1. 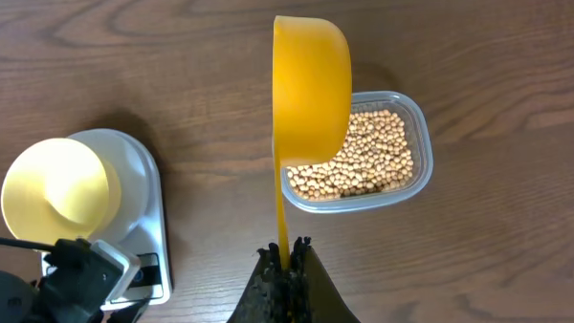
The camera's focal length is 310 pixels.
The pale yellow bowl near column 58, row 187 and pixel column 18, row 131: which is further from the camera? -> Pixel column 18, row 131.
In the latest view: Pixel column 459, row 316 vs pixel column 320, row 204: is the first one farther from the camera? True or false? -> True.
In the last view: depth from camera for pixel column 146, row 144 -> About 15.9 in.
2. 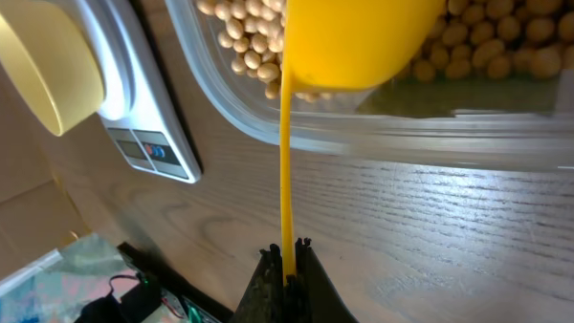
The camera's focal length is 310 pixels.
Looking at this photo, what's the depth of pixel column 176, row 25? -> About 4.5 in.
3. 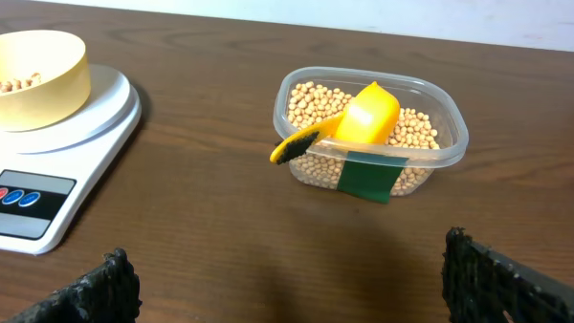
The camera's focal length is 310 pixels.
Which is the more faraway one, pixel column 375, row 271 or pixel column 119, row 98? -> Pixel column 119, row 98.
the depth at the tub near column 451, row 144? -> About 10.0 in.
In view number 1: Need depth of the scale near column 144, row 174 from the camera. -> About 14.3 in.
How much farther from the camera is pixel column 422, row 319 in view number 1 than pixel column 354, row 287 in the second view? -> 4.8 in.
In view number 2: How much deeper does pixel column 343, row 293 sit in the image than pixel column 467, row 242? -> About 3.7 in.
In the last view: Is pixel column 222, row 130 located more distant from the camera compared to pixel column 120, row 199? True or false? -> True.
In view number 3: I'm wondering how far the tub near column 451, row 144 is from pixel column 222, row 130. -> About 8.9 in.
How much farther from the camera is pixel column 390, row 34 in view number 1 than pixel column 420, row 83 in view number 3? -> 4.5 in.
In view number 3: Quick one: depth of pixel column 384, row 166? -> About 9.7 in.
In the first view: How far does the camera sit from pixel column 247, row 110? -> About 16.0 in.
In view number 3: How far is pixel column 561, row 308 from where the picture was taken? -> About 2.3 in.
